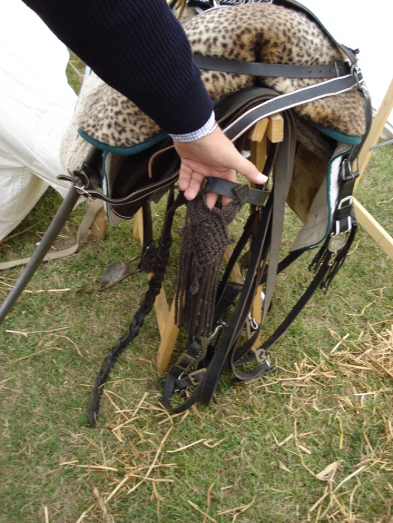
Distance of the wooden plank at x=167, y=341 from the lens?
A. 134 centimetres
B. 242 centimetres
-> A.
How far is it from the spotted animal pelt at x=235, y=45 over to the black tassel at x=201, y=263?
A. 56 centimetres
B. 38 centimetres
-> B.
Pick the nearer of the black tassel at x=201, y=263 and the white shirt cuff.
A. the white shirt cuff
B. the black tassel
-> A.
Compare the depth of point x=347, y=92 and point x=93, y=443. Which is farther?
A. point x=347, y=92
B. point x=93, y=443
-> B.
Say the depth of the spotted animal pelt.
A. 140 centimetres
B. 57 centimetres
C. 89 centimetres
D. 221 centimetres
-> C.
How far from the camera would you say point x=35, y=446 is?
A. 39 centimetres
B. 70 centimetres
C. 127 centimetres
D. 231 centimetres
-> C.
